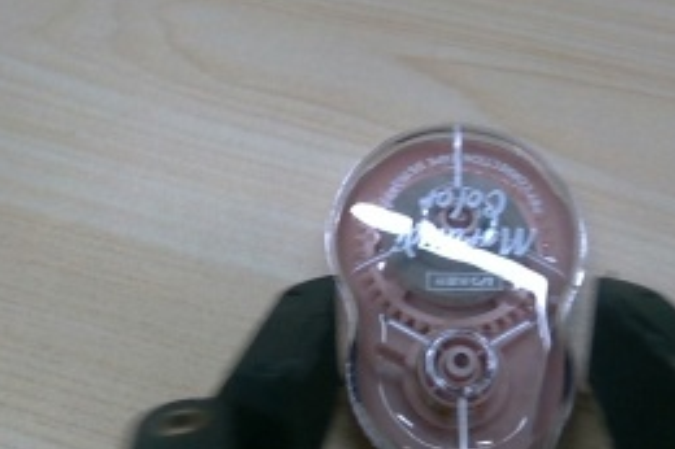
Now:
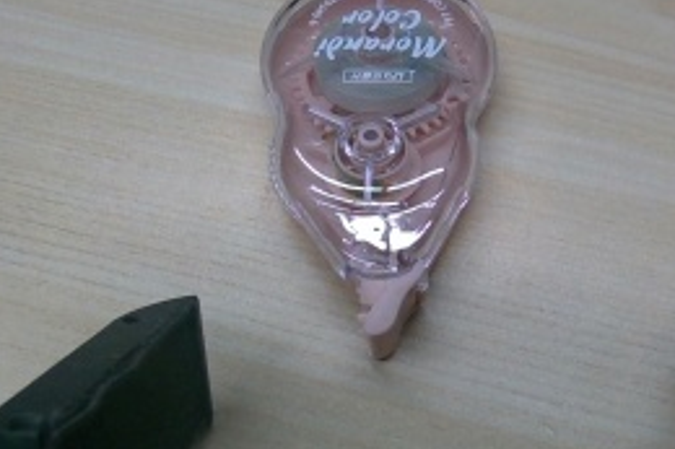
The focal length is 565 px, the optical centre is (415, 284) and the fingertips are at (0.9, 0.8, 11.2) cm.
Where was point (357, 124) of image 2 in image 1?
[446, 347]
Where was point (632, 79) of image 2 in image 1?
out of view
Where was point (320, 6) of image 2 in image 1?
[393, 182]
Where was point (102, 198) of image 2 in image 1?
[156, 397]
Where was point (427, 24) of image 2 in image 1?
[513, 210]
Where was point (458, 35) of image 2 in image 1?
[547, 222]
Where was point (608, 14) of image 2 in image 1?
out of view
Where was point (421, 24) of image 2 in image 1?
[507, 210]
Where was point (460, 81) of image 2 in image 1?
[552, 281]
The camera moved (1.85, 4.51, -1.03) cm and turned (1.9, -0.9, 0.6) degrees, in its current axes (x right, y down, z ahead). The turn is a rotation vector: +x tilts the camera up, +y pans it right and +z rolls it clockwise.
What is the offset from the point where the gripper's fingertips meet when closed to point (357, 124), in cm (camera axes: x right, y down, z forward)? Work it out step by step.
In image 1: (446, 347)
Lens distortion: small
Without the rotation = (446, 347) rotated by (-1.9, 0.9, -0.6) degrees = (456, 366)
Shift in y = 366 - 124 = 242 px
Pixels from centre = 366 - 284 = 82 px
Depth = (focal length * move down - pixels from centre * move ahead) / shift = (565 * 4.51 - 82 * (-1.03)) / 242 = (2548.15 - (-84.46)) / 242 = 2632.61 / 242 = 10.9 cm
Right of the camera = (x - centre x) * depth / focal length = (357 - 415) * 10.9 / 565 = -1.1 cm
Down from the camera = (y - centre y) * depth / focal length = (124 - 284) * 10.9 / 565 = -3.1 cm
From the fingertips = (right, down, depth) - fingertips = (-1.1, -3.1, 10.9) - (0.9, 0.8, 11.2) = (-2.0, -3.9, -0.3) cm
Would the fingertips close on that exact spot? no
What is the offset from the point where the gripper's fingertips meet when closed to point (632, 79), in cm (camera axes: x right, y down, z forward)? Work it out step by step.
In image 1: out of view, so can't triangulate
Depth: about 13.7 cm
Right of the camera = (x - centre x) * depth / focal length = (632 - 415) * 13.7 / 565 = 5.3 cm
Down from the camera = (y - centre y) * depth / focal length = (79 - 284) * 13.7 / 565 = -5.0 cm
From the fingertips = (right, down, depth) - fingertips = (5.3, -5.0, 13.7) - (0.9, 0.8, 11.2) = (4.4, -5.8, 2.5) cm
Would the fingertips close on that exact spot? no
